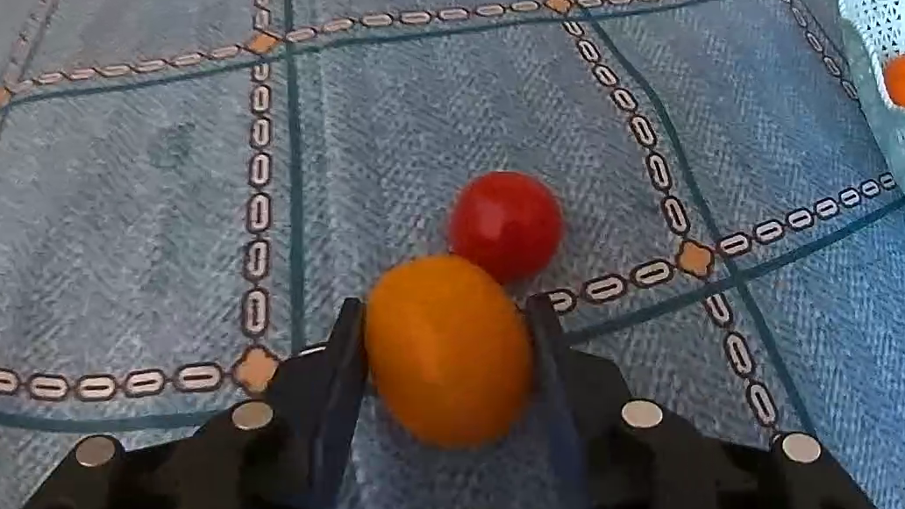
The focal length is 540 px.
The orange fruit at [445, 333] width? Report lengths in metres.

My estimate is 0.034 m.

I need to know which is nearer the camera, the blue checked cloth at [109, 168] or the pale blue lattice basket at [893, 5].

The blue checked cloth is nearer.

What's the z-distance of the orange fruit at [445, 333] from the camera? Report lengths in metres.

The camera is 0.102 m from the orange fruit at [445, 333].

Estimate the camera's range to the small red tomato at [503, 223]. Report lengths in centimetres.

The small red tomato at [503, 223] sits about 12.9 cm away.

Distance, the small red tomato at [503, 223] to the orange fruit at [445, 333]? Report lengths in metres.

Just about 0.036 m.

